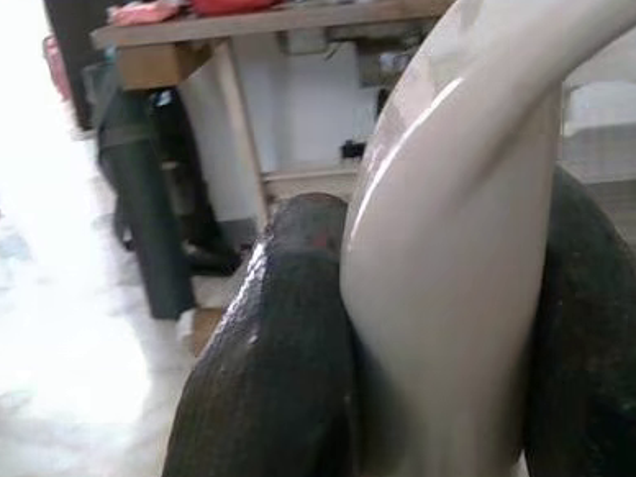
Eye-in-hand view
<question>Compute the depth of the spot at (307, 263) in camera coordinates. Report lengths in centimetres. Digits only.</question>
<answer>7.1</answer>
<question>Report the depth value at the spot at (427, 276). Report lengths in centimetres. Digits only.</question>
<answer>6.0</answer>
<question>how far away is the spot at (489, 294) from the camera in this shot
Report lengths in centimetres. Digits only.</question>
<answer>6.1</answer>
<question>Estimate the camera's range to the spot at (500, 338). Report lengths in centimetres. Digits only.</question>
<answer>6.4</answer>
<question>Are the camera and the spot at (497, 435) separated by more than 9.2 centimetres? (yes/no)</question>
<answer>no</answer>
